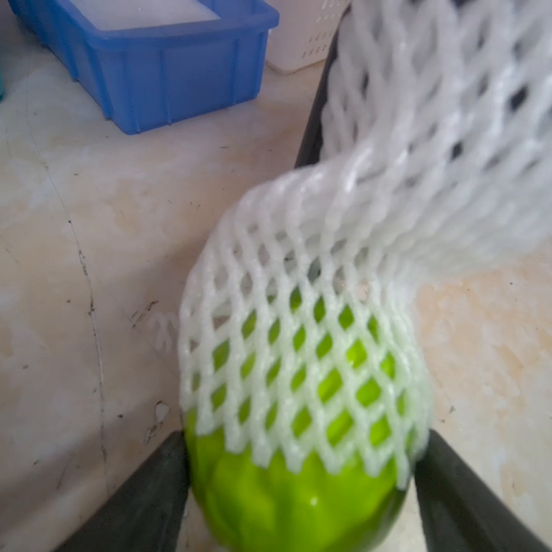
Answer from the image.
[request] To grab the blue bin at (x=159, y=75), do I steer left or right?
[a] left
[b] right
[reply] a
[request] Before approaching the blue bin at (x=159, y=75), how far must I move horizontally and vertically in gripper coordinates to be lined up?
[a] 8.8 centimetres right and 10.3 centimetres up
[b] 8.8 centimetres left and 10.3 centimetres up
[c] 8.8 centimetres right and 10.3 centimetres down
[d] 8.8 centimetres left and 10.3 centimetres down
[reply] b
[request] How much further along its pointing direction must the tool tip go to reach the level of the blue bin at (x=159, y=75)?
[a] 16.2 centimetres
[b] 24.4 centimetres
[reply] a
